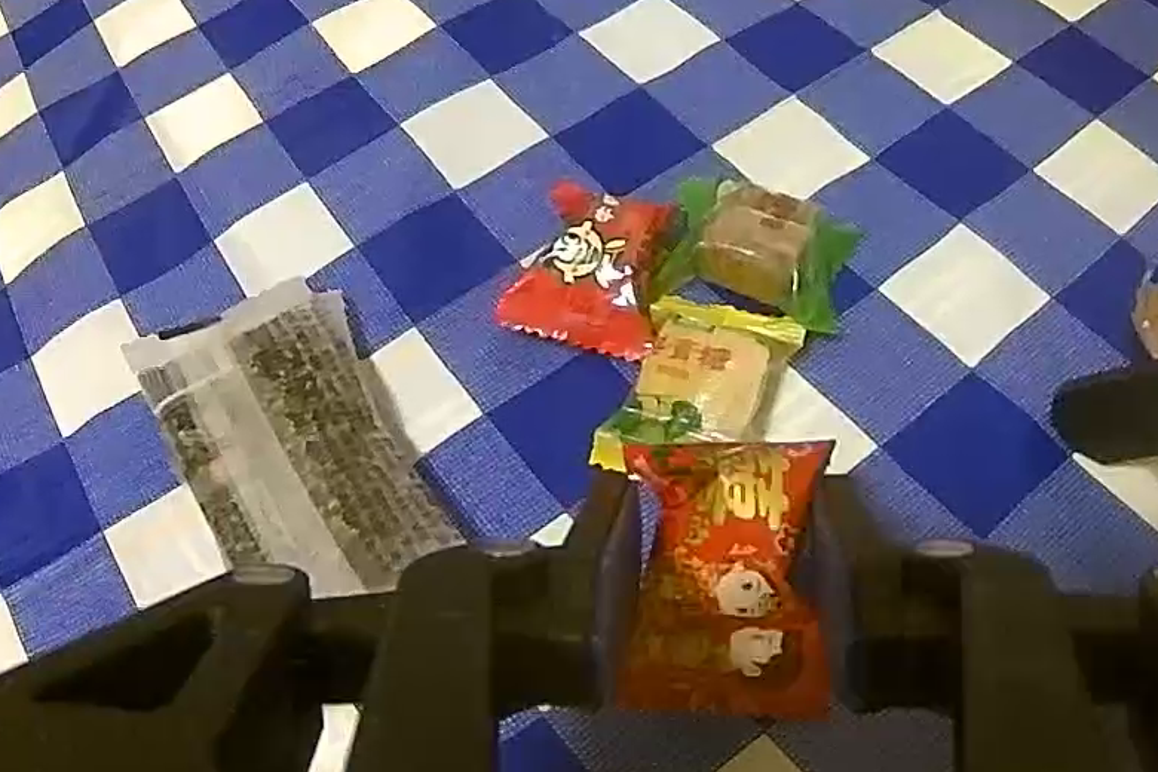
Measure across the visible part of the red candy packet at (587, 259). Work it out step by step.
Real size ≈ 3.1 cm
Endpoints: (569, 341), (602, 195)
Apparent size = √((602 - 569)² + (341 - 195)²) = 150 px
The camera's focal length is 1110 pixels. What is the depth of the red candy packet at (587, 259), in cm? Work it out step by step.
Depth = focal length · real size / apparent size = 1110 · 3.1 / 150 = 22.9 cm
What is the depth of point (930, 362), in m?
0.23
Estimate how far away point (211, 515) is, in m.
0.18
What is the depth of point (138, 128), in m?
0.27
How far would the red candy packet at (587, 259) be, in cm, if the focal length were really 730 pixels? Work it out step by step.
Depth = focal length · real size / apparent size = 730 · 3.1 / 150 = 15.1 cm
